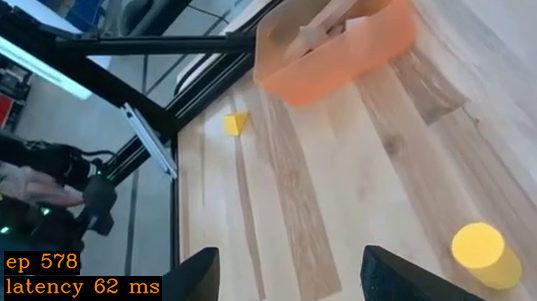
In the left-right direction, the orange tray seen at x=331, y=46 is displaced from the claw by 7.0 cm to the right.
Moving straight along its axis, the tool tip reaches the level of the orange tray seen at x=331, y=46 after 33.4 cm.
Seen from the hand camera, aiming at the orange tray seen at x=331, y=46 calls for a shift up.
